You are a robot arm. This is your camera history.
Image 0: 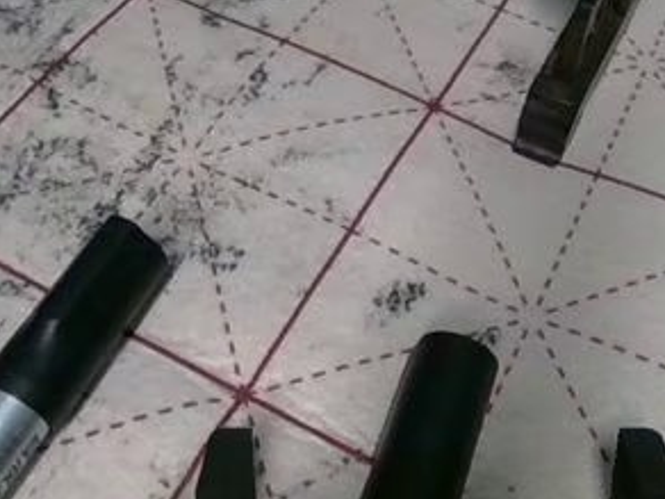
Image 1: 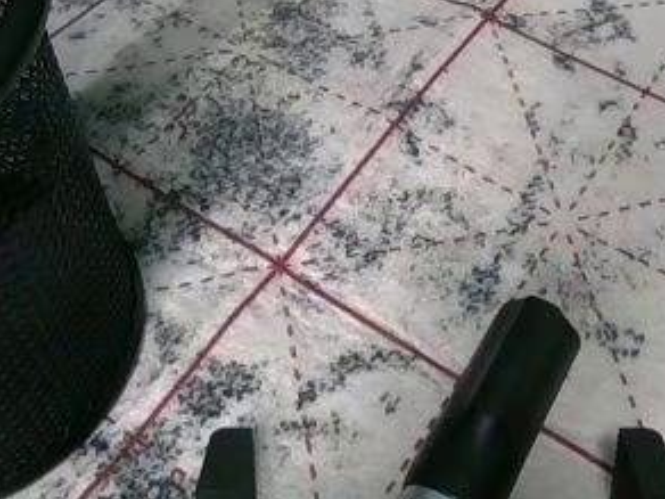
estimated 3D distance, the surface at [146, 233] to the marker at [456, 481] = 9.6 cm.
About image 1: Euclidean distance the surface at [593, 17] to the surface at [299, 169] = 10.1 cm.
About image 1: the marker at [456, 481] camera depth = 17.0 cm.
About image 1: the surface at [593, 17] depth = 25.5 cm.
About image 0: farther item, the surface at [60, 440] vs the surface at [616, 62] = The surface at [616, 62].
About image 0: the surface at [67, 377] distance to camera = 19.2 cm.
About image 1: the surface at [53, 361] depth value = 17.3 cm.
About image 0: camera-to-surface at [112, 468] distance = 19.4 cm.
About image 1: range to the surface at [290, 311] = 20.6 cm.
